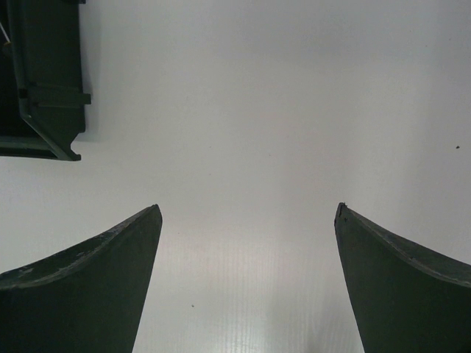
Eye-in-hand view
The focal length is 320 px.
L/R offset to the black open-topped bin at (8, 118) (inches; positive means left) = 9.4
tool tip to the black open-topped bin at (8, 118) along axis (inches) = 6.4
